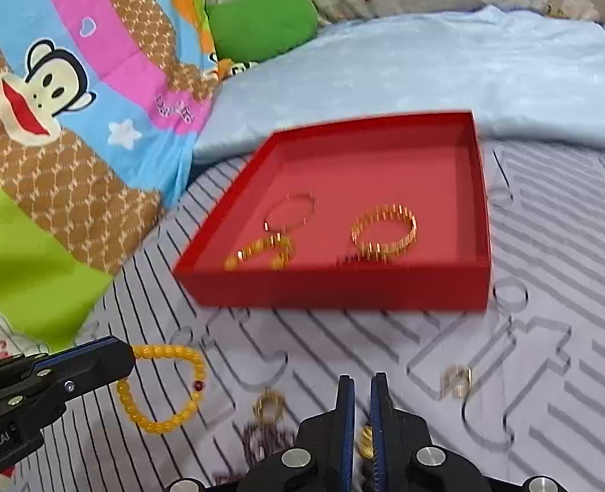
| distance camera to pixel <321, 3> | 99.9 cm |
| pixel <86, 415> distance from pixel <565, 401> | 38.3 cm |
| pixel <565, 401> depth estimate | 15.0 cm |
